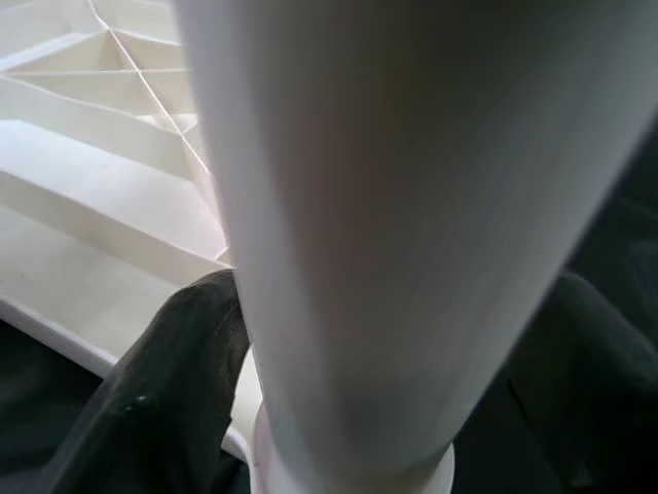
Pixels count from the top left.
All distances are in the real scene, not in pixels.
| measured distance the spot at pixel x=200, y=282 to the spot at pixel x=194, y=322 | 11 millimeters. |
| deeper of the spot at pixel x=417, y=29 and the spot at pixel x=200, y=282 | The spot at pixel x=200, y=282. |
| the spot at pixel x=592, y=469 distance from viewpoint | 62 millimeters. |
| depth at the spot at pixel x=194, y=322 | 65 millimeters. |
| the spot at pixel x=188, y=315 depth estimate | 65 millimeters. |
| distance camera to the spot at pixel x=405, y=454 | 67 millimeters. |
| the spot at pixel x=373, y=442 z-depth | 63 millimeters. |
